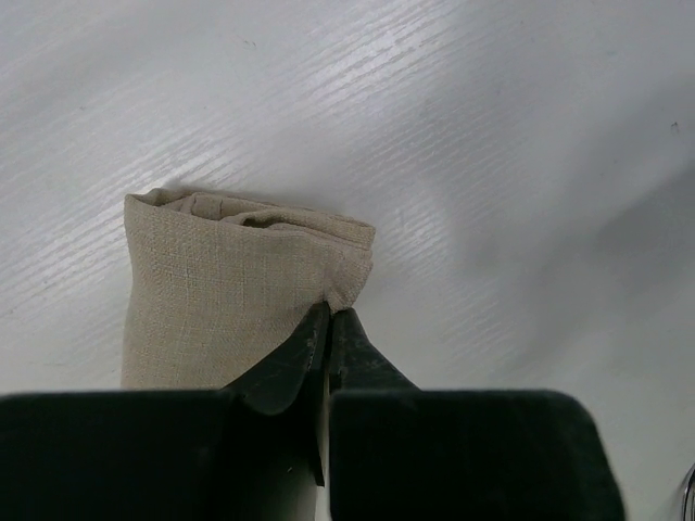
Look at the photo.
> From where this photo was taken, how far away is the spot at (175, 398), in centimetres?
3.3cm
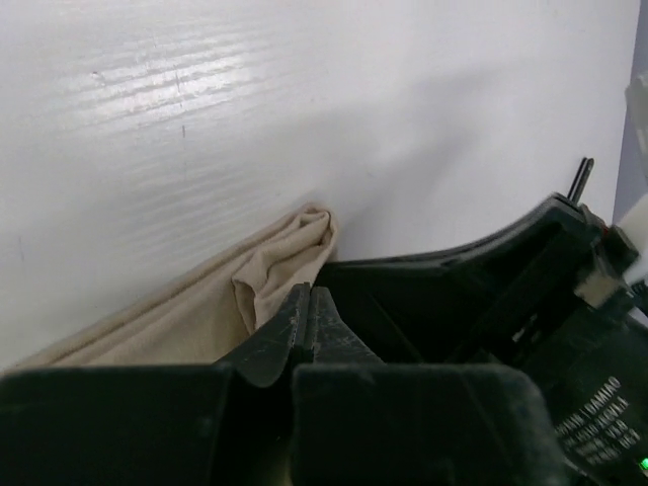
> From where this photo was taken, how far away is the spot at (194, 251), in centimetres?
16.9cm
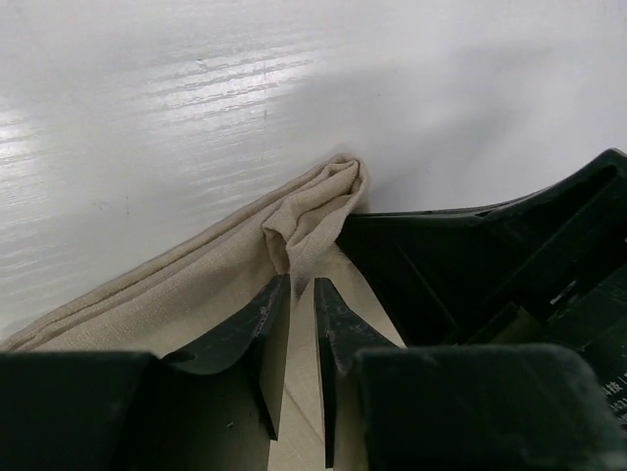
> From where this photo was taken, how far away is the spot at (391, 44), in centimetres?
19.5cm
